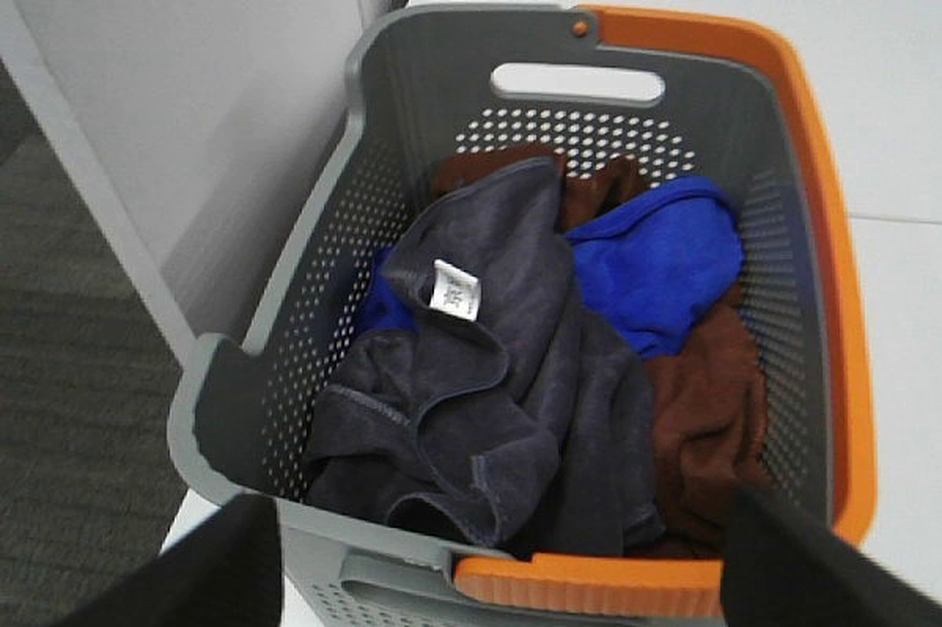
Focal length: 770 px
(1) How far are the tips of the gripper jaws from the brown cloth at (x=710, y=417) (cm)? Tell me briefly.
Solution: About 30.9 cm.
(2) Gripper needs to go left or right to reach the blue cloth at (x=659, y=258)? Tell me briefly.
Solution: My answer: right.
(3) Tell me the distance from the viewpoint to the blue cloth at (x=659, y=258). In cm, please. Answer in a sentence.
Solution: That's 49.4 cm.
